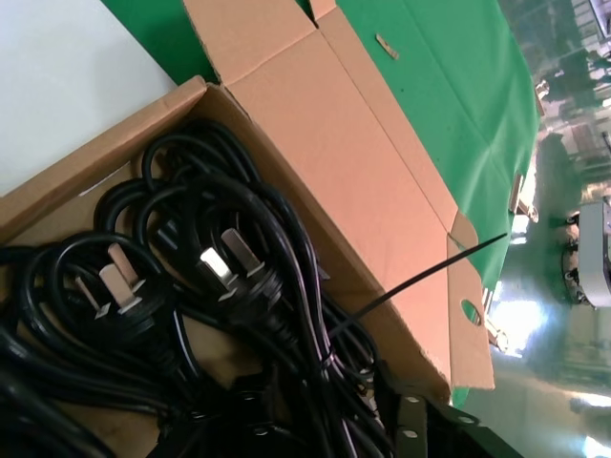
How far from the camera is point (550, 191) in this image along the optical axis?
2987 millimetres

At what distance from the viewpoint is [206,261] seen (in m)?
0.161

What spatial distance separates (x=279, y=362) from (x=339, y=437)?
0.045m

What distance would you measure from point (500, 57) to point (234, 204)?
57.3 centimetres

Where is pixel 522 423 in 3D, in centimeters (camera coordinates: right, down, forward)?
(126.1, 112.5, 216.7)

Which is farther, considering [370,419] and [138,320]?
[370,419]

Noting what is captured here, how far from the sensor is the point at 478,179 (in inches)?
18.12

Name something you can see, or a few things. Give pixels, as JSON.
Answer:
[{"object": "cords", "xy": [192, 287]}]

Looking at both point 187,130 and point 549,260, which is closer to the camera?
point 187,130

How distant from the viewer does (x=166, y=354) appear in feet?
0.546

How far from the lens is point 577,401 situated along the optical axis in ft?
8.830

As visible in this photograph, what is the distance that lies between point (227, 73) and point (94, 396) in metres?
0.152

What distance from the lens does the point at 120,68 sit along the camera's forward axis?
0.193 metres

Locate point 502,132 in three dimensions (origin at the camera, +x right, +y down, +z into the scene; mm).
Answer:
(277, -141, 528)

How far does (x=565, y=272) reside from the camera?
9.038 feet

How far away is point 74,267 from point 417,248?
228 mm

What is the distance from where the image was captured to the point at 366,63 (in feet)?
1.105

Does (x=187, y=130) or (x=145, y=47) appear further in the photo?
(x=145, y=47)
